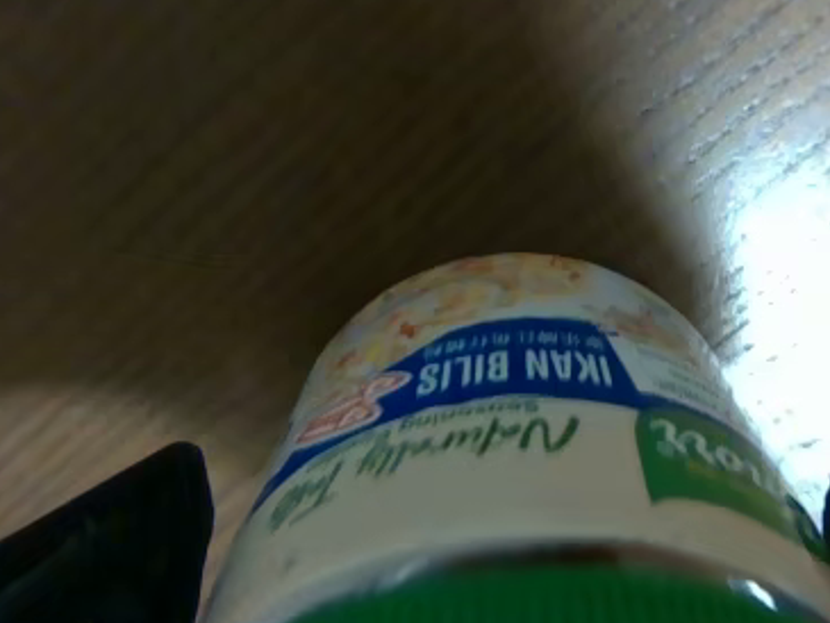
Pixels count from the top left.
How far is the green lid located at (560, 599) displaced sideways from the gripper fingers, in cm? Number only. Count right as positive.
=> +0.5
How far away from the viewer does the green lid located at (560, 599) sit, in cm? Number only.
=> 5.4
